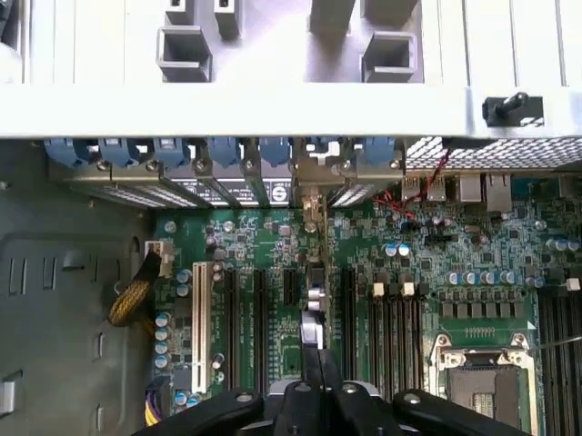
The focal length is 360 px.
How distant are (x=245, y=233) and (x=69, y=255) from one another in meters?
0.117

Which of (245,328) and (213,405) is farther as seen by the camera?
(245,328)

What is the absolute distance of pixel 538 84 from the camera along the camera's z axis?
0.293 metres

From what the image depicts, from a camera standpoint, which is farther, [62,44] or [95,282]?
[62,44]

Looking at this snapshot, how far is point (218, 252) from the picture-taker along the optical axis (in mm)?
255

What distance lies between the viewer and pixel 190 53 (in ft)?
0.867

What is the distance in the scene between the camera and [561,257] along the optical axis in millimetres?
260

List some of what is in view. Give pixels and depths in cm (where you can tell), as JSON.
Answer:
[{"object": "gpu", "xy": [313, 272]}, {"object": "CPU socket", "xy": [481, 382], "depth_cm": 25.0}]

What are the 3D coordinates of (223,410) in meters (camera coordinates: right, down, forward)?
(-0.016, 0.044, 0.084)

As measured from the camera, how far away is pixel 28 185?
0.137 metres

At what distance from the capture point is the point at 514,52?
0.296m

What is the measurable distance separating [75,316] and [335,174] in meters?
0.140

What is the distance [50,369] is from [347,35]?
295 millimetres

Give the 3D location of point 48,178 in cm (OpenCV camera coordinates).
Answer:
(-10.1, -1.8, 14.8)

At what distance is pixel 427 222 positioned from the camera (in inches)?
10.16

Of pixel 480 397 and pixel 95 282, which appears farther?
pixel 480 397

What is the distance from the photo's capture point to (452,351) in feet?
0.822

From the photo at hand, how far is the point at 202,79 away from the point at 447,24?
0.687ft
